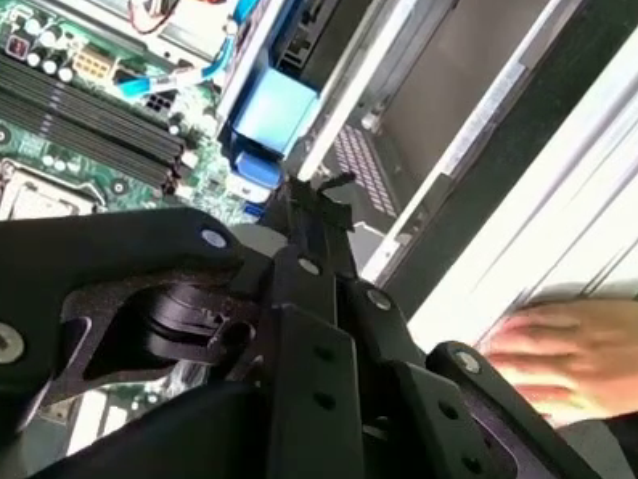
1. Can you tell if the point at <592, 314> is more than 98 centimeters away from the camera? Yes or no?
no
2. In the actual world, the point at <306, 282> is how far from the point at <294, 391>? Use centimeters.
3.9 centimeters
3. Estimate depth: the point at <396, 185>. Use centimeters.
31.7 centimeters
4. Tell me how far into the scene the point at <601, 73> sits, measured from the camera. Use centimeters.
21.6 centimeters
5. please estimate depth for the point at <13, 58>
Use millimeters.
344 millimeters
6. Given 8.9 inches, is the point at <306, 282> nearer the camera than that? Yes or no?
yes
